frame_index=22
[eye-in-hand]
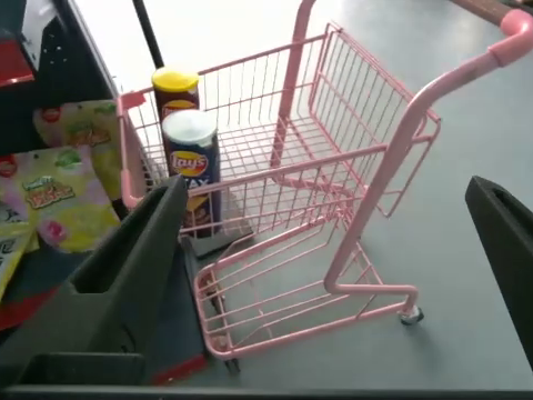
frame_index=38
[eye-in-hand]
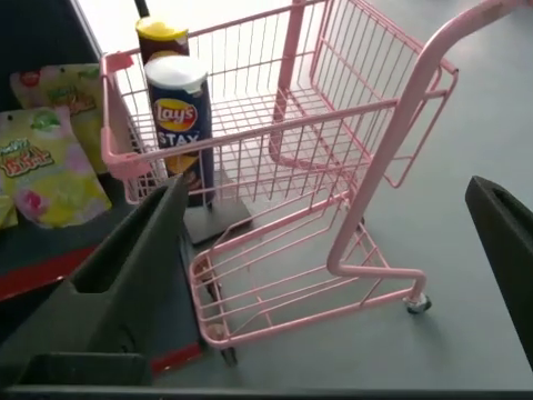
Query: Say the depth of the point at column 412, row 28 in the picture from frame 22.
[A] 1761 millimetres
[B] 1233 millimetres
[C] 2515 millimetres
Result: [C]
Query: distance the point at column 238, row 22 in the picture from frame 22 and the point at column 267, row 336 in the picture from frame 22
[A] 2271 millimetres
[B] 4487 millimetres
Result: [A]
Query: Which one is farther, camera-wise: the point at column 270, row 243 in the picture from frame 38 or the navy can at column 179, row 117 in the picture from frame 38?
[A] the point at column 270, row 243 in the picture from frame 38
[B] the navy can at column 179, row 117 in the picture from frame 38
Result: [A]
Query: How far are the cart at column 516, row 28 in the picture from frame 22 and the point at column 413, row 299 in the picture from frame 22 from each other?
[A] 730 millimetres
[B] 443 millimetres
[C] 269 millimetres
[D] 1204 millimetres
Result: [A]
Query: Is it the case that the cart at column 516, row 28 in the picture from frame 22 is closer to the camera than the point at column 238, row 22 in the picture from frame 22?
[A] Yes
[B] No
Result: [A]
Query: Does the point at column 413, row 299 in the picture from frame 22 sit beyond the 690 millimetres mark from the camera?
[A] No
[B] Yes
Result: [B]
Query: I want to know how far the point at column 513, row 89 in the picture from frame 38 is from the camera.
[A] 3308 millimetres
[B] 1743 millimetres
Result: [B]
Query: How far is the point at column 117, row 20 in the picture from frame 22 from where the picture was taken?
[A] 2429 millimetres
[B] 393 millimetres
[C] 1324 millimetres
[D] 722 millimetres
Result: [A]
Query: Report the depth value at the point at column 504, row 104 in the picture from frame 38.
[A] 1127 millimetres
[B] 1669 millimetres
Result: [B]
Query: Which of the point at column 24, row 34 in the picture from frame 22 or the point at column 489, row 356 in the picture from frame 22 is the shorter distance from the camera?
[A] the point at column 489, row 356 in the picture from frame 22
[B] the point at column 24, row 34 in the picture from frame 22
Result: [B]
